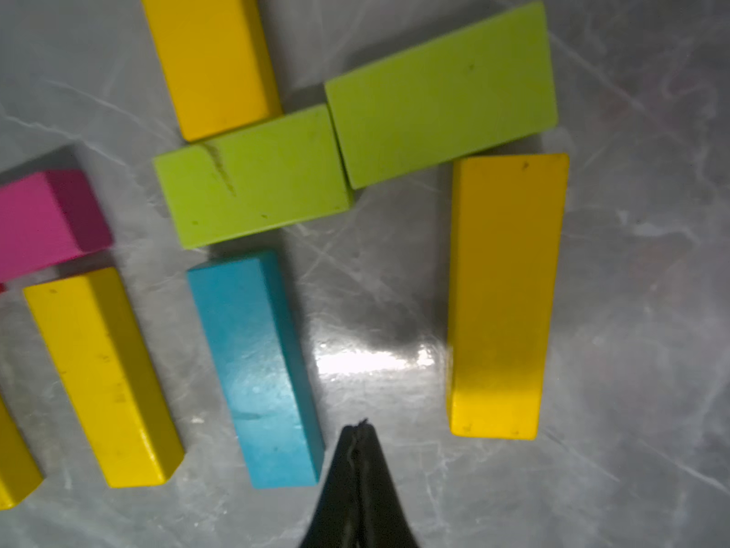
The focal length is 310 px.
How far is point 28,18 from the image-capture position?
10.0 centimetres

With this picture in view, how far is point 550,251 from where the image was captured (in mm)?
94

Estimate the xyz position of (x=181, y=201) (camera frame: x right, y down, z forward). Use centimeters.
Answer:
(-6.1, -2.3, 9.8)

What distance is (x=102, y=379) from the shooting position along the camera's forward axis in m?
0.119

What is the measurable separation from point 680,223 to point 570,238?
0.033 m

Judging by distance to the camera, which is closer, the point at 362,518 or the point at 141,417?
the point at 362,518

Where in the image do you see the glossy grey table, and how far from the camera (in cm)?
(657, 333), 11.5 cm

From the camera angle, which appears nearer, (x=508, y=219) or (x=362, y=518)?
(x=362, y=518)

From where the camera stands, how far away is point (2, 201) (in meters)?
0.102

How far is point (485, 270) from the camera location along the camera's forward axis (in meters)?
0.097

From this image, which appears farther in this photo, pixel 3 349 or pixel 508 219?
pixel 3 349

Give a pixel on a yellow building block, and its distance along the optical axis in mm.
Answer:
(505, 294), 98 mm

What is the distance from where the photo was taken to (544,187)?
0.090m

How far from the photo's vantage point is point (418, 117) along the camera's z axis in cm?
8.9

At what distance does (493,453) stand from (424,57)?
0.139m

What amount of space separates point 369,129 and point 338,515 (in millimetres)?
90

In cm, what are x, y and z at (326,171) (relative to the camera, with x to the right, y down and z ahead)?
(-1.2, -3.0, 9.3)

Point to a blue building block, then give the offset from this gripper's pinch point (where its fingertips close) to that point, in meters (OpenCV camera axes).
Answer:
(253, 365), offset (-0.036, -0.018, 0.016)

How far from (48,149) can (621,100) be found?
0.202m

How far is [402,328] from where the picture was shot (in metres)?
0.120
